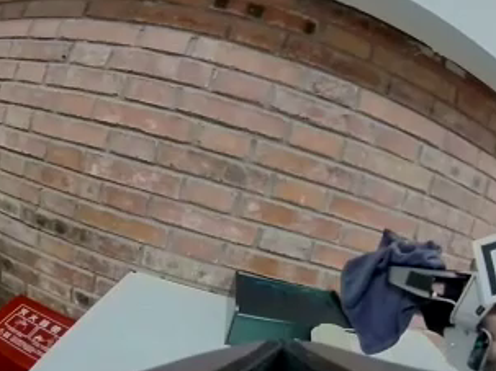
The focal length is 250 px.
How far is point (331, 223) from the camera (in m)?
0.543
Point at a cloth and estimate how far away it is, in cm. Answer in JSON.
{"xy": [387, 290], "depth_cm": 31.5}
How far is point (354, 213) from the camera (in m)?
0.542
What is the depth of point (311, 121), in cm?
49.3
